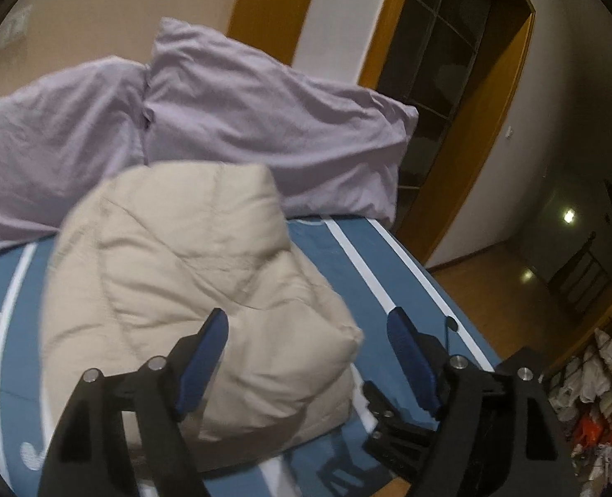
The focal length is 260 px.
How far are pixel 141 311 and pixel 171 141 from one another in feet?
1.122

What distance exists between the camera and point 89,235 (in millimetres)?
144

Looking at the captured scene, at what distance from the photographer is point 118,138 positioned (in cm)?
32.9

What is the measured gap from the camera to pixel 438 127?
1247mm

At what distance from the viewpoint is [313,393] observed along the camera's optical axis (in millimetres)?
113

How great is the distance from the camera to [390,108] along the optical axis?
557 mm

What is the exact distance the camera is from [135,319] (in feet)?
0.396

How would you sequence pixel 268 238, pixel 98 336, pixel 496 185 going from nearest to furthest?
pixel 98 336, pixel 268 238, pixel 496 185

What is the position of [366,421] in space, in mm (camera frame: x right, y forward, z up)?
(72, 247, -207)

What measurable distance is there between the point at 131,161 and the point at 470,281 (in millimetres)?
2514

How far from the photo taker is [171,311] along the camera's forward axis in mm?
132

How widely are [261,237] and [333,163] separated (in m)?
0.386

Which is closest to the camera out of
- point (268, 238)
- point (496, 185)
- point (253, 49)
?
point (268, 238)

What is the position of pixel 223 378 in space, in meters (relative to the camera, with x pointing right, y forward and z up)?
(-0.039, 0.105, -0.062)

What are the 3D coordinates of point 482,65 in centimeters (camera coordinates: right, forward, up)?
(103.5, 92.6, 107.7)

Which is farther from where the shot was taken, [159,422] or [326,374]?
[326,374]

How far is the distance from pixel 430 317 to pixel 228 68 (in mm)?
567

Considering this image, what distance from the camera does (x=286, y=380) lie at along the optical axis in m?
0.108

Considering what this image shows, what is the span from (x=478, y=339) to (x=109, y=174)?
2.423 feet

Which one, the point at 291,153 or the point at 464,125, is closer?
the point at 291,153

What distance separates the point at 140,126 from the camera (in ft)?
1.176

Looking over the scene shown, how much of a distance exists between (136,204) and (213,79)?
0.307 meters

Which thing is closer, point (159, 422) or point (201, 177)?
point (159, 422)
